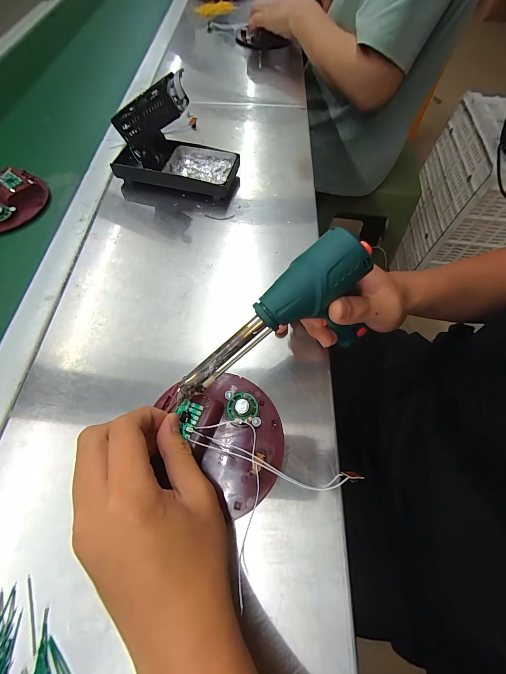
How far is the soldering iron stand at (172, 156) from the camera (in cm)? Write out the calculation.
Endpoints: (181, 69), (181, 193)
Physical span ~ 16.4 cm
Span in pixels = 193 - 69 = 124 px
Focal length ~ 280 px
Depth = focal length * physical span / span in pixels = 280 * 16.4 / 124 = 37.0 cm
